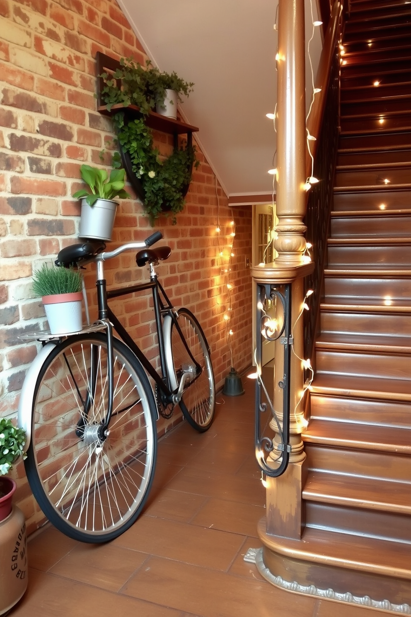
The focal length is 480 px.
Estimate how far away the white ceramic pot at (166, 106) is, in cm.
260.2
